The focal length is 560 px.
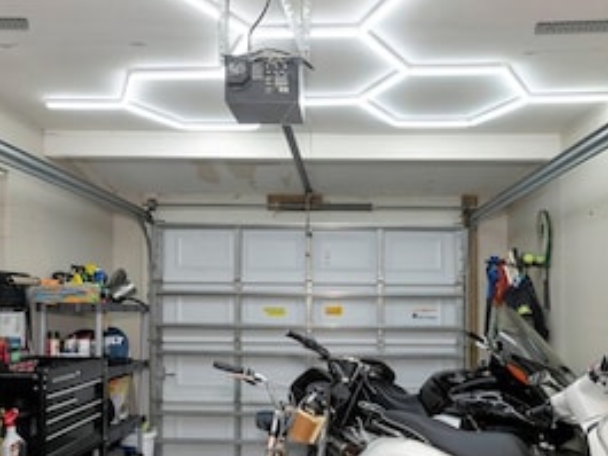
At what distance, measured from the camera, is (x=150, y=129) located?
4.11 meters

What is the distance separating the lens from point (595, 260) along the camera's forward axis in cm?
343

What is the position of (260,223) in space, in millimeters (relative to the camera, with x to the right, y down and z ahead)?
(-427, -32, 5479)

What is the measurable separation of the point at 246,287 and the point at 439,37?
3264mm

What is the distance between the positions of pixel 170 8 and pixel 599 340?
2.92 metres

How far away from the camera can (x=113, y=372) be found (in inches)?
156

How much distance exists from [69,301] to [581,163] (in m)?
3.33

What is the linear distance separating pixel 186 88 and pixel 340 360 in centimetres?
181

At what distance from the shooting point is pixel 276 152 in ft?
13.6

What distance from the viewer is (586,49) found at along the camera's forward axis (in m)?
2.82

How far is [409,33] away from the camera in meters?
2.62

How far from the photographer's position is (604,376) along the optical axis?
2.37 m

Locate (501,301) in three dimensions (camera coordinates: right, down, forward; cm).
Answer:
(145, 55, 417)

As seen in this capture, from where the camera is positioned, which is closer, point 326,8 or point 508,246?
point 326,8

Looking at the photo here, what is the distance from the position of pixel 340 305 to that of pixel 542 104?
8.56 feet

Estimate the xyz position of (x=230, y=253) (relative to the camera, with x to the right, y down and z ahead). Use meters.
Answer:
(-0.71, 0.25, 5.40)

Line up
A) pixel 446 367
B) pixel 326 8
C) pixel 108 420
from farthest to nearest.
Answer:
pixel 446 367 > pixel 108 420 > pixel 326 8

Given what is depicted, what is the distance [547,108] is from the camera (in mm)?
3651

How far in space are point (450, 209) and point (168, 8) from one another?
3885 mm

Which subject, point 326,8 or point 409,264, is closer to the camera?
point 326,8

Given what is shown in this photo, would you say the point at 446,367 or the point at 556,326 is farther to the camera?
the point at 446,367

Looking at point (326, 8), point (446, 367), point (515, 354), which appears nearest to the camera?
point (326, 8)

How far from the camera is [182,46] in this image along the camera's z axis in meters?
2.77
